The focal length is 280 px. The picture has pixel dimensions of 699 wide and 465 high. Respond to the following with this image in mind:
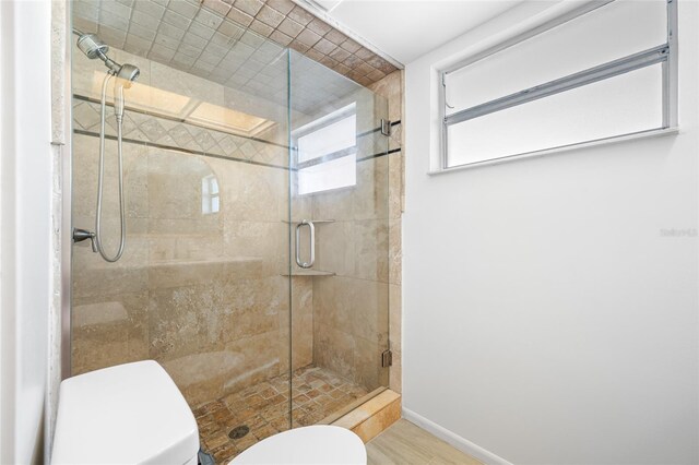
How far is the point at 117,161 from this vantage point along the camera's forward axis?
157 centimetres

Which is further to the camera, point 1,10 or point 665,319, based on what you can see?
point 665,319

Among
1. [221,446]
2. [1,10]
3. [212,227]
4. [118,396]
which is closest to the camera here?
[1,10]

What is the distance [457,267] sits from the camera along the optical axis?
1.68 metres

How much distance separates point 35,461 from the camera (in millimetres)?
588

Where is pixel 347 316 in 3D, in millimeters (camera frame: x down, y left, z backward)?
(620, 12, -2094)

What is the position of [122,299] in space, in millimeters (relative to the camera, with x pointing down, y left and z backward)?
(382, 1290, -1607)

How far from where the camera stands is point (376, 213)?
2029 mm

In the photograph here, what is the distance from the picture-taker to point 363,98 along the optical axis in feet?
6.47

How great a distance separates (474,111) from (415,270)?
40.8 inches

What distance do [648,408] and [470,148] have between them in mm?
1411

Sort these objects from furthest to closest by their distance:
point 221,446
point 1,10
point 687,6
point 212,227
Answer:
point 212,227, point 221,446, point 687,6, point 1,10

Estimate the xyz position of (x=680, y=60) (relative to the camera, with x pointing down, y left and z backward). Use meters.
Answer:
(-0.63, -1.22, -1.04)

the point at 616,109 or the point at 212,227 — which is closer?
the point at 616,109

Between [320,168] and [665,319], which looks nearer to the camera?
[665,319]

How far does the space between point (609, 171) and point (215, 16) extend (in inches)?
79.7

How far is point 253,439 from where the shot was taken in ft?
5.42

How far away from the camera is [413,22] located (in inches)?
60.6

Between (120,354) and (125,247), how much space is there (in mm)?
602

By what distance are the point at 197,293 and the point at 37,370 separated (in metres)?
1.34

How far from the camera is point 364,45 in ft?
5.62

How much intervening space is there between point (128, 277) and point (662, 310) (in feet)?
8.30

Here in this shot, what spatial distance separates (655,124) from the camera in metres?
1.13
